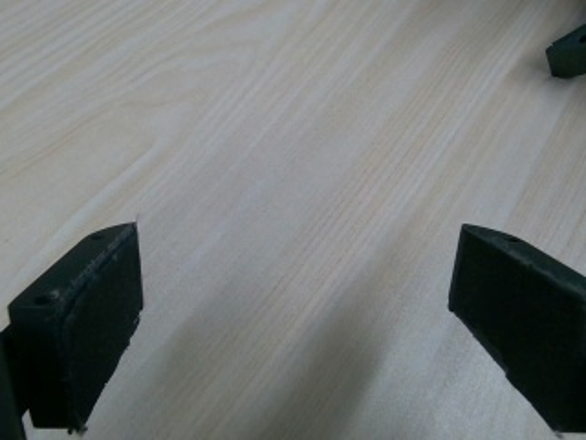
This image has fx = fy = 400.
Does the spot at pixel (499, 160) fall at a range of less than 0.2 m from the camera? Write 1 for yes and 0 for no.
1
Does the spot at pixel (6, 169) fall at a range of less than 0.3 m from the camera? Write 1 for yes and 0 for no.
1
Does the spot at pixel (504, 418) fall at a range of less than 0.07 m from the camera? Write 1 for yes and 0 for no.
0
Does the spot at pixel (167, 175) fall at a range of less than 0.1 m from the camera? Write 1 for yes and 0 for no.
0
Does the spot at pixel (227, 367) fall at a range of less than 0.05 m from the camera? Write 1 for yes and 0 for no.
0
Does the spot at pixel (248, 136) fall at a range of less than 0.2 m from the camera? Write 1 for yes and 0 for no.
1
